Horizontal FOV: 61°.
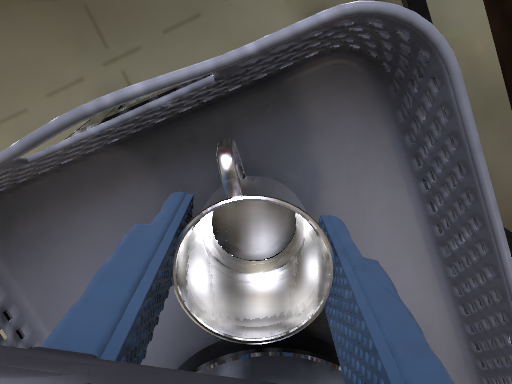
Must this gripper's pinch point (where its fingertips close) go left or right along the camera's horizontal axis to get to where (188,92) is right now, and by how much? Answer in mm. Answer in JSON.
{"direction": "left", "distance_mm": 26}

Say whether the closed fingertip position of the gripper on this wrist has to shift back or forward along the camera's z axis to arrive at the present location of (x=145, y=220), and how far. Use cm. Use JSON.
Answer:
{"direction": "forward", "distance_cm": 2.5}

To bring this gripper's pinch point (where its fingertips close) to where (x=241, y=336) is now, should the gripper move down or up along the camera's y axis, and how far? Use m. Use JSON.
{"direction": "down", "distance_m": 0.040}

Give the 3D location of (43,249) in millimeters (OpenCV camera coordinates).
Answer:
(-117, 32, 237)

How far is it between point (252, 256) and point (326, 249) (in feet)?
0.219

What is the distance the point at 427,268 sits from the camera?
0.790 ft

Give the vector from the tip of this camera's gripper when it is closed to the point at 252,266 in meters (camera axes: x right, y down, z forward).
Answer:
(-0.001, 0.020, 0.009)

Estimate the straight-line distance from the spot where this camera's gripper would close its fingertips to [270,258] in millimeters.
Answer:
21

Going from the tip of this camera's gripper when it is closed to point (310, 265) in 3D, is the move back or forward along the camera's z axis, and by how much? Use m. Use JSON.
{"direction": "back", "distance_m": 0.020}

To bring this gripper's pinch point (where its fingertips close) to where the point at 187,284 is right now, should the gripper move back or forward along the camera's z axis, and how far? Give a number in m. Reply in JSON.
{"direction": "back", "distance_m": 0.036}

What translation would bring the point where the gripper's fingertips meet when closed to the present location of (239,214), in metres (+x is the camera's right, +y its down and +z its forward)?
(-0.007, -0.006, 0.004)

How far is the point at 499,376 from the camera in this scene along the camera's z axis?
0.769 feet

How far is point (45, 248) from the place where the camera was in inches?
9.34

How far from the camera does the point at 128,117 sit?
17.7cm

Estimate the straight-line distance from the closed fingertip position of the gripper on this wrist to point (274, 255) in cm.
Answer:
2.1

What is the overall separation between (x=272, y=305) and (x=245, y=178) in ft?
0.187

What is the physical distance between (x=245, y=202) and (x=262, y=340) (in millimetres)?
67

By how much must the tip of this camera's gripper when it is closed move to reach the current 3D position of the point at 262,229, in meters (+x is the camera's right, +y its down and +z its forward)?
(0.004, 0.002, 0.007)

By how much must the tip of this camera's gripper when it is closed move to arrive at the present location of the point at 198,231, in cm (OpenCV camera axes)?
(-2.5, 0.1, -1.0)

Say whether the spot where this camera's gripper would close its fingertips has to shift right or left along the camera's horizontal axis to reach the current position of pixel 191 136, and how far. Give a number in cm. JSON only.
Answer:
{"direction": "left", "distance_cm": 3.2}
